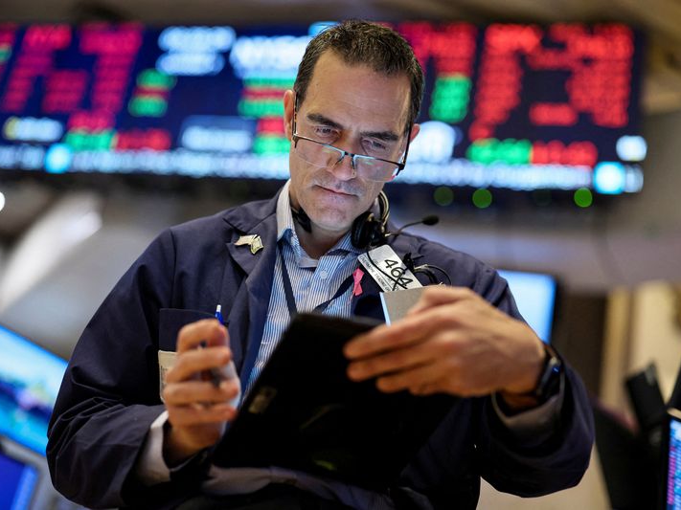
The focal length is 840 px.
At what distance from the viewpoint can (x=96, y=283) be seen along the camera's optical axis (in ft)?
14.8

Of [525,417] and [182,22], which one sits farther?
[182,22]

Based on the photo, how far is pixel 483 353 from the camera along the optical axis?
3.79 ft

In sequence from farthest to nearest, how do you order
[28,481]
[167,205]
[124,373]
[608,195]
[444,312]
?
[167,205]
[608,195]
[28,481]
[124,373]
[444,312]

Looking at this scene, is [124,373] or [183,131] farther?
[183,131]

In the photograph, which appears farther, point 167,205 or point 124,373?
point 167,205

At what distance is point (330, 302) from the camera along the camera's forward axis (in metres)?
1.60

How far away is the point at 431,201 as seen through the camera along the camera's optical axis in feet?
13.5

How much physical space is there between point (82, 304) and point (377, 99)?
319 centimetres

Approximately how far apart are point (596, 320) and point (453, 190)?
1624mm

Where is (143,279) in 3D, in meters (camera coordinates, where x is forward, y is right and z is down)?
(1.59, -0.38, 0.05)

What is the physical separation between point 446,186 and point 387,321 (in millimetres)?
2635

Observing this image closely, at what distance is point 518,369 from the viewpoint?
1.21m

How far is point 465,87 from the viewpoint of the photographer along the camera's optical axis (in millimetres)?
4104

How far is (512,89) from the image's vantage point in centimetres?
404

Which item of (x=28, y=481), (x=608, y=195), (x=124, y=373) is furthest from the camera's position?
(x=608, y=195)

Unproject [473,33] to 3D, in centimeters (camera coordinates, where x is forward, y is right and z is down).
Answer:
(422, 67, -112)

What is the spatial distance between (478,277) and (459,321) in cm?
53

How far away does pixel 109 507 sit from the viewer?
1.39 m

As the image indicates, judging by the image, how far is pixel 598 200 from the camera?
382cm

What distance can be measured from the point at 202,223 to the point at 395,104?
0.46 meters

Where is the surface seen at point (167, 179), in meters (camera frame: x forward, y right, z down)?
(4.31, -0.90, -0.39)

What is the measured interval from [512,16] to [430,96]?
0.72 m
